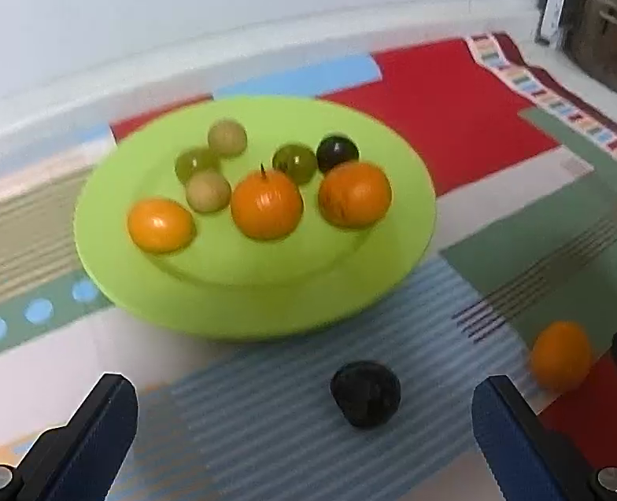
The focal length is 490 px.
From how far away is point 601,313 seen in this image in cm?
24.2

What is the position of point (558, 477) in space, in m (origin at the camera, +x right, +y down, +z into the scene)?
(0.044, 0.040, 0.069)

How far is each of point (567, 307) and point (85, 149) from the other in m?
0.338

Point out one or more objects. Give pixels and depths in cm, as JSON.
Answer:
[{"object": "green plate", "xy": [169, 300], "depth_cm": 22.9}, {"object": "patterned cloth", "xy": [468, 95], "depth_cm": 40.7}, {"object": "loose orange", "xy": [563, 355], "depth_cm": 19.6}, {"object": "loose dark fruit", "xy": [366, 394], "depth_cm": 18.8}]

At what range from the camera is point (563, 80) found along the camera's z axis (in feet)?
1.496

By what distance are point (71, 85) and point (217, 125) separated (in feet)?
0.406

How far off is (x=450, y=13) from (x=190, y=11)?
10.82 inches

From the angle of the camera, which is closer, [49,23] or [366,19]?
[49,23]

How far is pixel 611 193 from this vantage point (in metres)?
0.320

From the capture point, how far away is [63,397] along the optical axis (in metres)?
0.204

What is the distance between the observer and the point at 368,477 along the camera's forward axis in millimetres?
184

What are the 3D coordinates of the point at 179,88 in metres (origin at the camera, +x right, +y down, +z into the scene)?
(-0.101, -0.127, 0.355)

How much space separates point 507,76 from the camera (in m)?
0.440

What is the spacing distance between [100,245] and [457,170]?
24.1 cm

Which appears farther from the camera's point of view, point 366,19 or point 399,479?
point 366,19

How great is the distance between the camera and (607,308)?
24.4 cm

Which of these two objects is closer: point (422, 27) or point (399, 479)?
point (399, 479)

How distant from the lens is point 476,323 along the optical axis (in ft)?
0.783
